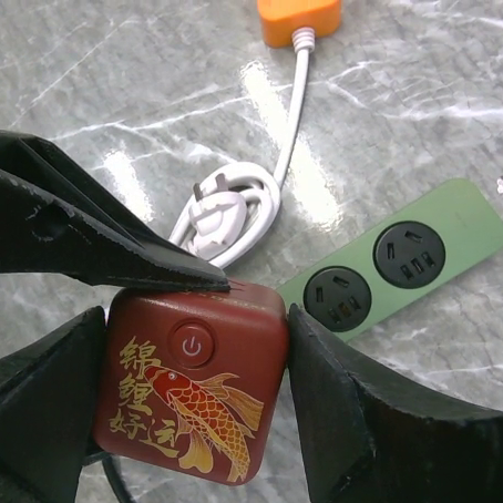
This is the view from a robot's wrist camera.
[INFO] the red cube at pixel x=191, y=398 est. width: 0.05 meters
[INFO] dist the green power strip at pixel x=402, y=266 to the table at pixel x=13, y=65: 0.31 meters
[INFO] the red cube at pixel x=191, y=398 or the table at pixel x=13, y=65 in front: The red cube
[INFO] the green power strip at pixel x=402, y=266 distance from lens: 0.23 meters
